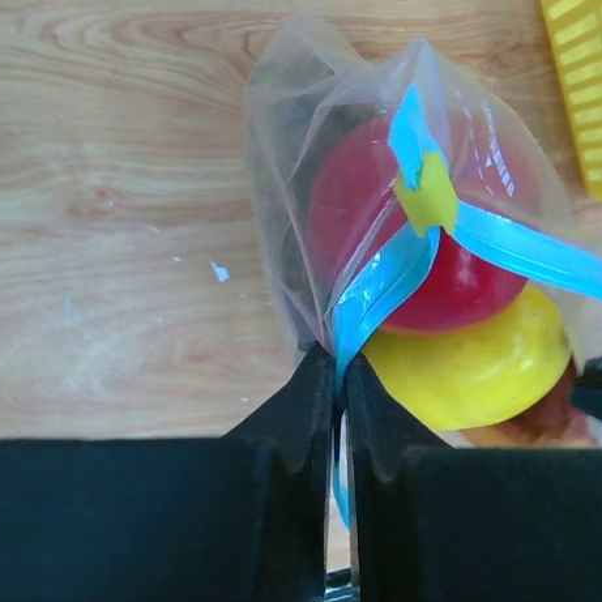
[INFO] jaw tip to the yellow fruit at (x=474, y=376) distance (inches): 2.4
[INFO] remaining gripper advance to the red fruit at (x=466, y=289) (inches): 1.0
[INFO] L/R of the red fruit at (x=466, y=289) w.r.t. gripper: right
